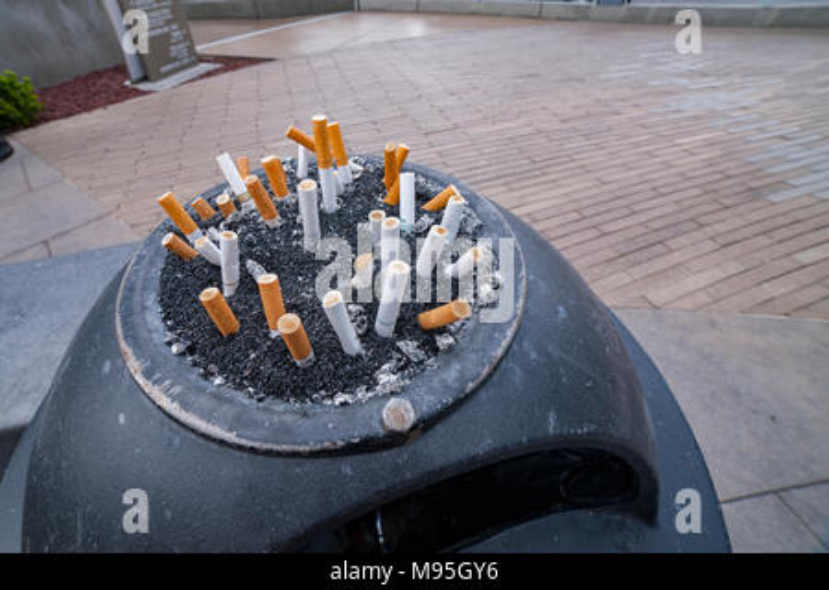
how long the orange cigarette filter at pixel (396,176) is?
30 mm.
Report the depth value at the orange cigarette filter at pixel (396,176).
261 mm.
